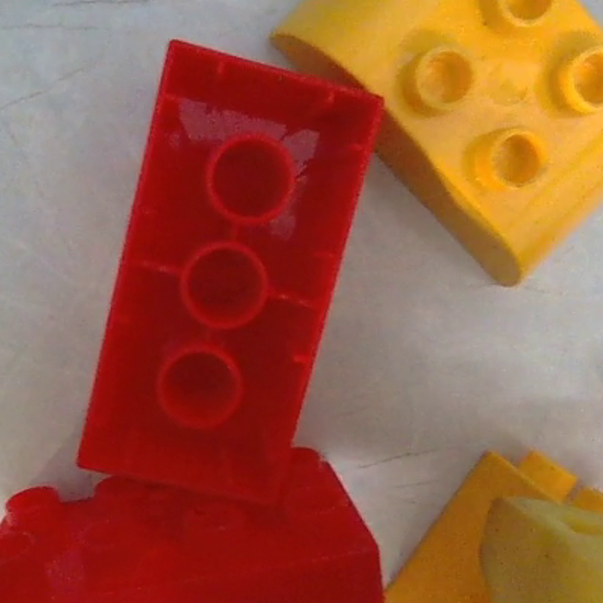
the red lego @ 134,576 L/R	Left
